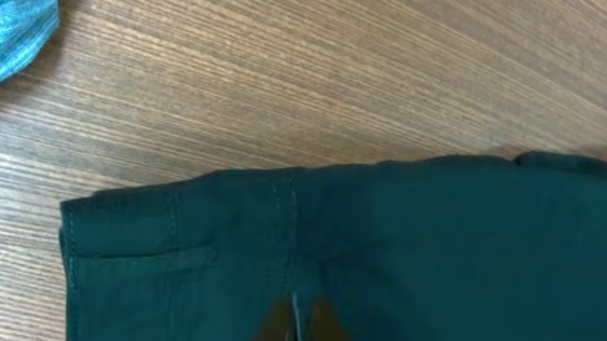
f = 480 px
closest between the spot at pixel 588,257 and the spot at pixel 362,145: the spot at pixel 362,145
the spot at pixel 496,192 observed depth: 11 inches
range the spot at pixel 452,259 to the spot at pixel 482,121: 4 inches
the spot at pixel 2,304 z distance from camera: 7 inches
